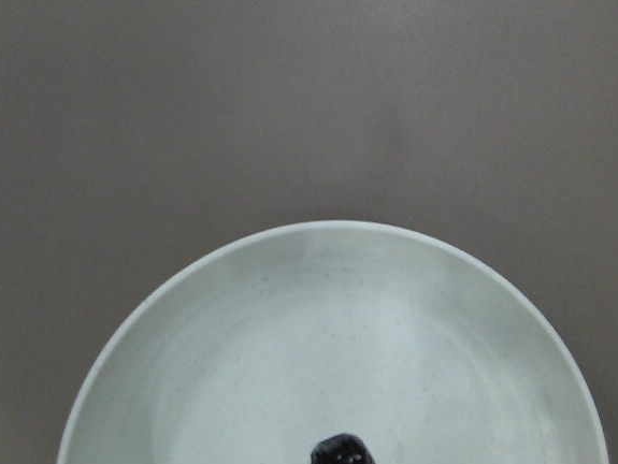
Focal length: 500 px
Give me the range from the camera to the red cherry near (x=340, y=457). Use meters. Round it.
0.14 m
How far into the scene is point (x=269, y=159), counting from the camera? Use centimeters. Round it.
21 cm
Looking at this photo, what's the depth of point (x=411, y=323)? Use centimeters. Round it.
20 cm
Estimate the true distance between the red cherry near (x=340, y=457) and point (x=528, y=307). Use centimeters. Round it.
9 cm
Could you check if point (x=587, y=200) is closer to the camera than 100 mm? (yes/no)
no
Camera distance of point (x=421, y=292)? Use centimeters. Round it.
20 cm
